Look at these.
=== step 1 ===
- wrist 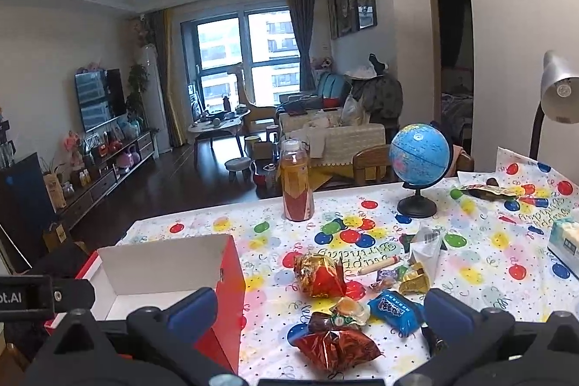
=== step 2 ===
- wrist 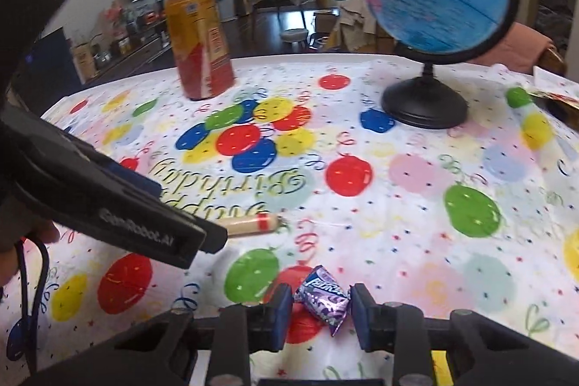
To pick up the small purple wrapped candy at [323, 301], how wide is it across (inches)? 0.7 inches
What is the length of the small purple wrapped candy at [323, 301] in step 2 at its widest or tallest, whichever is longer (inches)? 1.1 inches
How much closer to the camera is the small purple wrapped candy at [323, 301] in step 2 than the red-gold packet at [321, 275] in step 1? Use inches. 13.6 inches
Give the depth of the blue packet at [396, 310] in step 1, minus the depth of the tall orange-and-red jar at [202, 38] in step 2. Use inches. 4.1 inches
